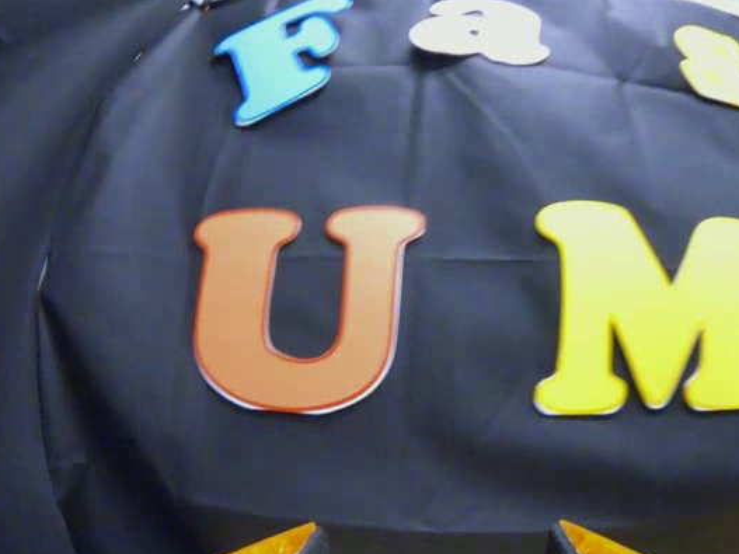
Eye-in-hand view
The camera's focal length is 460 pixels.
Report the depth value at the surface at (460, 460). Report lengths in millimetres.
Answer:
Maybe 371 mm.
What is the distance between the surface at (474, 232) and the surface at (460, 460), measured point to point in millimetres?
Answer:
Close to 245 mm.
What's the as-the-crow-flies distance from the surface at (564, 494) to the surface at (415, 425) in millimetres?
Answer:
Approximately 165 mm.
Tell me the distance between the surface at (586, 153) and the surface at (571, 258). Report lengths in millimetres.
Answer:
My estimate is 131 mm.
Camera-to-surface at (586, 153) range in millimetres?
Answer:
I'd say 406 mm.
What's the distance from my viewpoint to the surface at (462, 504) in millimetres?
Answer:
It's about 365 mm away.
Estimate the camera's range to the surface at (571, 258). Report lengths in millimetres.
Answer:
Depth: 392 mm.
